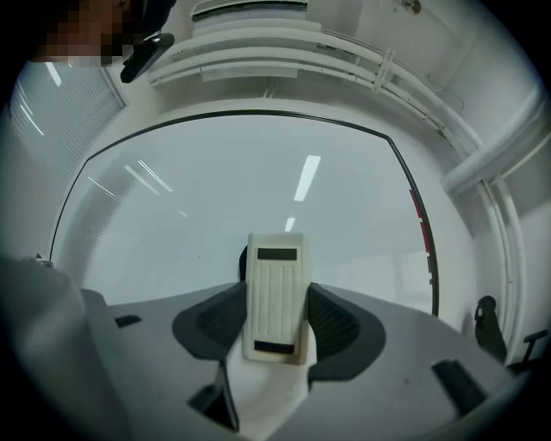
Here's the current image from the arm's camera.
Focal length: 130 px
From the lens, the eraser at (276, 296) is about 9.0cm away.
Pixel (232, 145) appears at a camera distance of 19.7cm.
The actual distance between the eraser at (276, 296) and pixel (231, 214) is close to 10.5cm.
